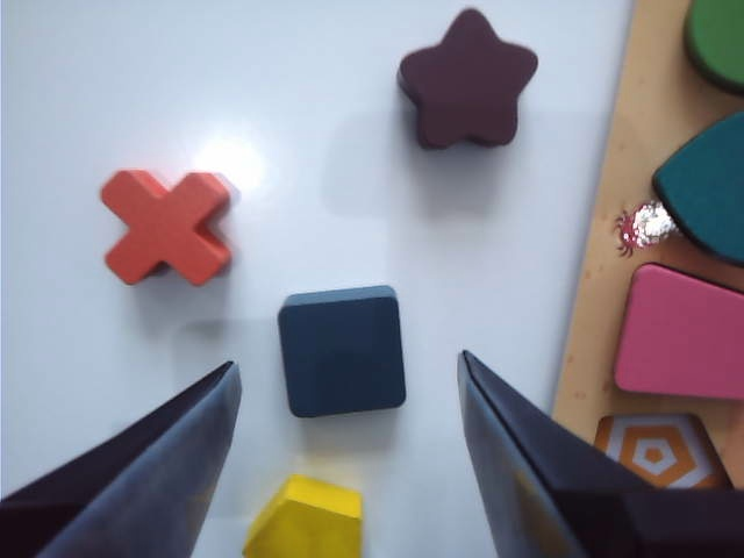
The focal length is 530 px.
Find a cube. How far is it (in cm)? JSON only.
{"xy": [342, 350], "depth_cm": 13.4}
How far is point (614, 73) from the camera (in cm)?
13.1
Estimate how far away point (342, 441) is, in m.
0.153
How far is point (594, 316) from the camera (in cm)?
14.0
